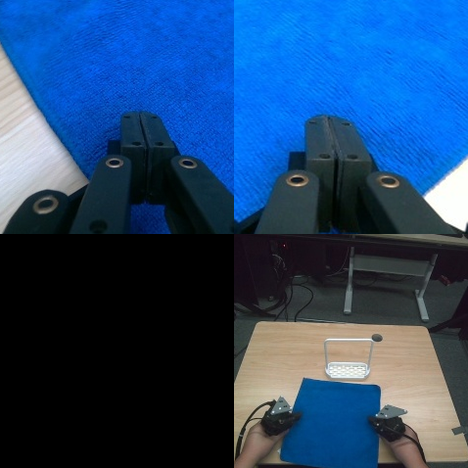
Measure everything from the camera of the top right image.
Seen from the camera, the spot at pixel [301, 136] lies at a depth of 13.8cm.
In the real scene, the spot at pixel [380, 95] and the spot at pixel [282, 202] are separated by 11.0cm, point to point.
The estimated depth of the spot at pixel [445, 39] from the camera is 18.9cm.
The range from the camera to the spot at pixel [380, 95] is 16.1cm.
The spot at pixel [282, 202] appears at a camera distance of 6.0cm.
The camera sees the spot at pixel [421, 108] at a depth of 15.8cm.
The camera sees the spot at pixel [434, 95] at a depth of 16.7cm.
From the viewpoint of this photo, the spot at pixel [238, 106] is 15.1cm away.
